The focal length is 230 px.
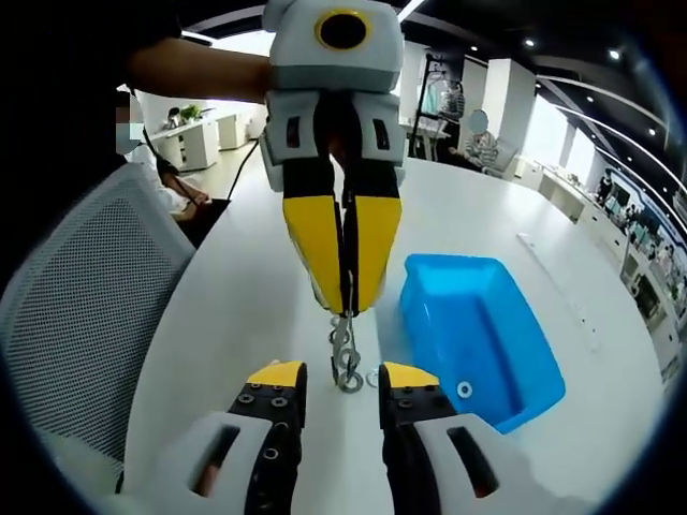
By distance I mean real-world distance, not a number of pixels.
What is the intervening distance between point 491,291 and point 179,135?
3.953 meters

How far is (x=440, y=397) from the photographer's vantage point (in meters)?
0.070

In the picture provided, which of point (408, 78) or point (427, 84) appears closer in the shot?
point (427, 84)

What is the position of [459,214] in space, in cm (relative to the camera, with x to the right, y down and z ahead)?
(23.0, -9.7, 40.6)

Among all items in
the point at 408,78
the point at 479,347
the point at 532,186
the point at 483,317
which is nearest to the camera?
the point at 479,347

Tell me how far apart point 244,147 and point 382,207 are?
4.370 m

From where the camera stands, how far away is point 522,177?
91.48 inches

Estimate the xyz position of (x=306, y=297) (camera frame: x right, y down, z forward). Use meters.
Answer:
(-0.039, 0.036, 0.224)

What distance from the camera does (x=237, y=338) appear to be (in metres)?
0.179

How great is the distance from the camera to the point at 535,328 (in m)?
0.148

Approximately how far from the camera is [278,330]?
19.2 centimetres

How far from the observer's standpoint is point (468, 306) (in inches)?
8.91

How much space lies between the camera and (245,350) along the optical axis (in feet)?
0.565

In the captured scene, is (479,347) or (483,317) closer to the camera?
(479,347)

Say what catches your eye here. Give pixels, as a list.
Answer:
- thin tweezers (341, 330)

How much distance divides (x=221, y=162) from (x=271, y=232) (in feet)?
11.199

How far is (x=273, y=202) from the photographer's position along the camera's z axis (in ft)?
1.226

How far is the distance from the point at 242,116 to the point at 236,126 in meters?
0.310
